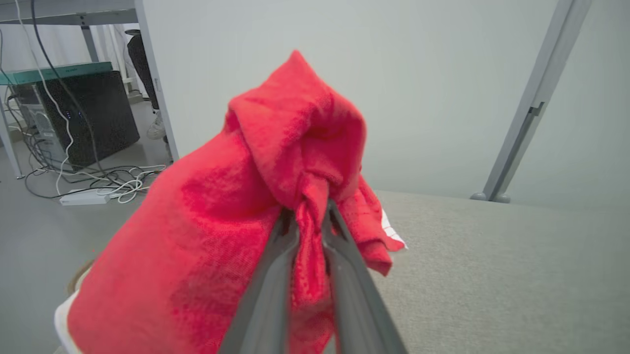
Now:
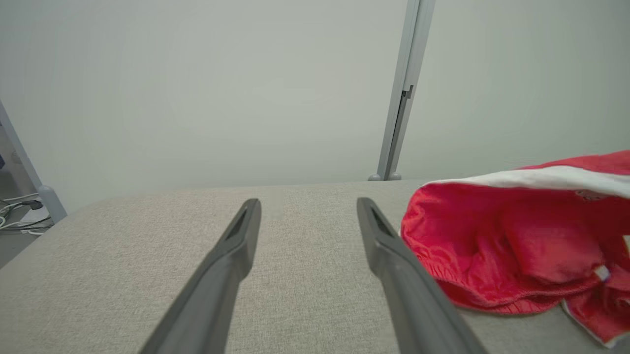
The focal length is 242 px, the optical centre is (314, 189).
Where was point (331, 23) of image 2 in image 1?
[463, 33]
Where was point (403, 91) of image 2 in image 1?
[531, 108]
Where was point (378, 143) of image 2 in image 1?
[490, 160]
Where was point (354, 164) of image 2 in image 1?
[458, 179]
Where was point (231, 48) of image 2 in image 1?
[357, 56]
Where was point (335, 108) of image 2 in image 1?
[450, 119]
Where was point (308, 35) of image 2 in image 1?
[436, 45]
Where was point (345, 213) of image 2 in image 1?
[473, 232]
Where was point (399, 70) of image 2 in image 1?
[531, 84]
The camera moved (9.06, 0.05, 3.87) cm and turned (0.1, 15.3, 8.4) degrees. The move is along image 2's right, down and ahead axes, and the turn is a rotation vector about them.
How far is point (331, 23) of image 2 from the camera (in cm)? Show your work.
In image 1: (463, 33)
Lens distortion: too large to triangulate
Estimated depth ≈ 54.5 cm
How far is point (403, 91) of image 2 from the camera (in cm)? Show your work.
In image 1: (531, 108)
Lens distortion: too large to triangulate
Estimated depth ≈ 65.7 cm
